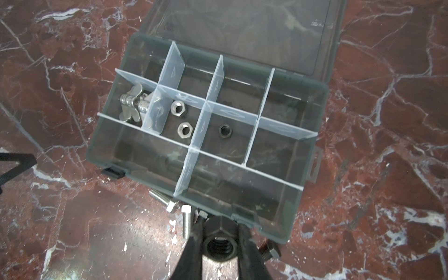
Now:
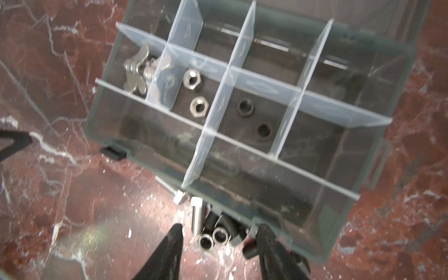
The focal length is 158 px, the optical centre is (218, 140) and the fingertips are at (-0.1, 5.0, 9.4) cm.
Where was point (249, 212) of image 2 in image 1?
[229, 212]
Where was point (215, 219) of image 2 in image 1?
[203, 221]
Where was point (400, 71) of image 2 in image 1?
[321, 101]
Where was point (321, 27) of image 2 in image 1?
[268, 72]
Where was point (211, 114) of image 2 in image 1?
[195, 135]
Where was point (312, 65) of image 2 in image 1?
[264, 98]
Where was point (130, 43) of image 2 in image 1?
[125, 81]
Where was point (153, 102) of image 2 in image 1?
[146, 128]
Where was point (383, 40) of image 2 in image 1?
[308, 80]
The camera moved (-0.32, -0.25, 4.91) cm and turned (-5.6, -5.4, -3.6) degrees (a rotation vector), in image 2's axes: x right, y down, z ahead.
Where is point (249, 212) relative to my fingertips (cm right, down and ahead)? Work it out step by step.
In image 1: (229, 212)
Lens distortion: small, but non-square pixels can throw off triangulation
Depth ≈ 16.8 cm
Right of the camera ≈ 3.3 cm
Down from the camera ≈ 7.2 cm
From the fingertips = (right, down, depth) − fingertips = (3.3, 7.2, 16.8) − (-0.1, 5.0, 9.4) = (3.4, 2.2, 7.4) cm
Between the fingers? no
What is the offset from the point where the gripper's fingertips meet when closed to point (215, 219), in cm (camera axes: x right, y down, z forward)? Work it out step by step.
In image 1: (203, 221)
Lens distortion: small, but non-square pixels can throw off triangulation
Depth ≈ 20.2 cm
Right of the camera ≈ -0.3 cm
Down from the camera ≈ 9.4 cm
From the fingertips = (right, down, depth) − fingertips = (-0.3, 9.4, 20.2) − (-0.1, 5.0, 9.4) = (-0.2, 4.4, 10.8) cm
Between the fingers? no
